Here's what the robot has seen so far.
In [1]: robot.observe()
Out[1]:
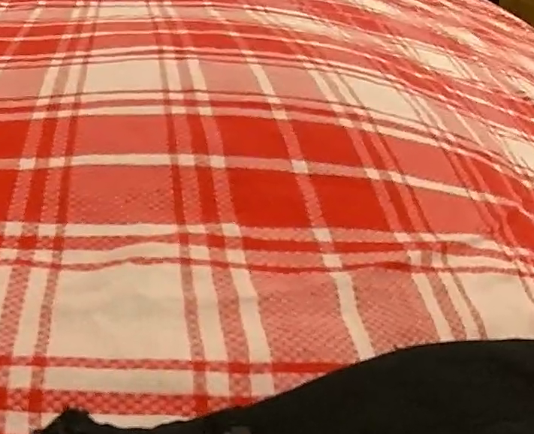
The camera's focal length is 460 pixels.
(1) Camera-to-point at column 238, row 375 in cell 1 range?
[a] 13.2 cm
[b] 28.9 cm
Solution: a
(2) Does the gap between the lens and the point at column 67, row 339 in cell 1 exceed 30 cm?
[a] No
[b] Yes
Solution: a
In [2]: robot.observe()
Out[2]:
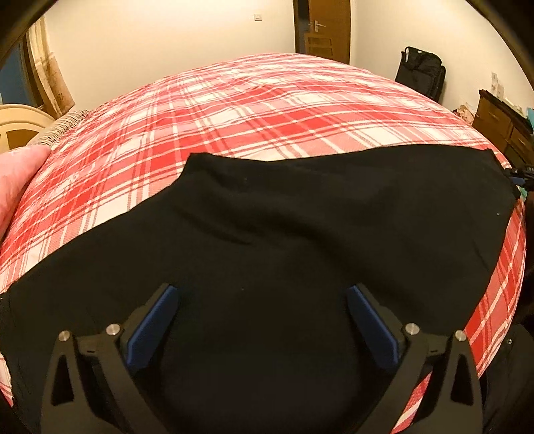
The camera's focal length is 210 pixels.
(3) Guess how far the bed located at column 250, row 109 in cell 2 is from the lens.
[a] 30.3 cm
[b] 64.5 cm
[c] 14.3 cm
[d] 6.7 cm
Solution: a
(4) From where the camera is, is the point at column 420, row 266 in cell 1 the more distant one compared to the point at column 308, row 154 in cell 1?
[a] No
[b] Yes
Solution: a
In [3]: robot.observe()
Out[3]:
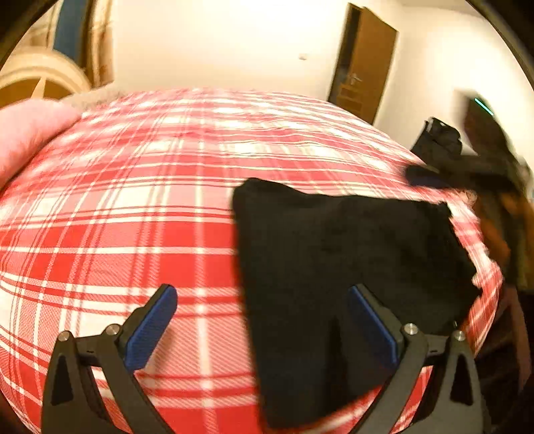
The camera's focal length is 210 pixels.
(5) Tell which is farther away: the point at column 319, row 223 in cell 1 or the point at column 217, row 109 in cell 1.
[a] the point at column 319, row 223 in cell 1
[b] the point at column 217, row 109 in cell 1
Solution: b
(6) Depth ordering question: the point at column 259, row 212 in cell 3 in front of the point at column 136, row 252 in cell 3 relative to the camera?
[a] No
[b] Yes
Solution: a
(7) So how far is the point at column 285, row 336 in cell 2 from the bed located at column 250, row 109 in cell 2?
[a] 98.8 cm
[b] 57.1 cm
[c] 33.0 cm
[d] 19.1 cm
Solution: c
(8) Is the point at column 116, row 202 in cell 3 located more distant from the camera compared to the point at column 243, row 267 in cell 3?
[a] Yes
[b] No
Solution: a
